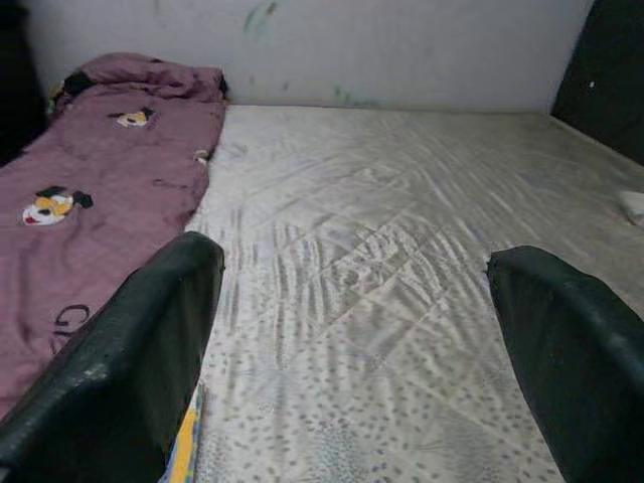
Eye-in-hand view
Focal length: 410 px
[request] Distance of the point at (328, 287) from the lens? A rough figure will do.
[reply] 68 centimetres
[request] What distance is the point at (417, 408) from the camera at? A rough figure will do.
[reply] 51 centimetres
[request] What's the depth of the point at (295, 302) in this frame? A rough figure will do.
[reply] 65 centimetres
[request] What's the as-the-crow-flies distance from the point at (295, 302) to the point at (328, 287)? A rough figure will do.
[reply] 7 centimetres
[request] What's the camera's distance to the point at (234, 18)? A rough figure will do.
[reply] 128 centimetres
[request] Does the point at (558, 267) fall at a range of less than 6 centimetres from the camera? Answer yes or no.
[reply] no
